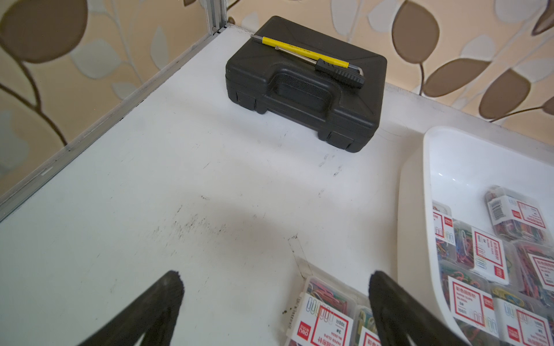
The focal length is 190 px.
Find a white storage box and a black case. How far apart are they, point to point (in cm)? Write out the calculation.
White storage box: pixel (456, 165), depth ≈ 28.3 cm
Black case: pixel (274, 82), depth ≈ 28.8 cm
Difference in the image plane ≈ 29.3 cm
Depth difference = 28.8 - 28.3 = 0.5 cm
Straight-line distance = √(difference in the image plane² + depth difference²) = √(29.3² + 0.5²) = 29.3 cm
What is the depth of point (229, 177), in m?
0.257
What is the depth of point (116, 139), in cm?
26.2
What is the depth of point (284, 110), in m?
0.289
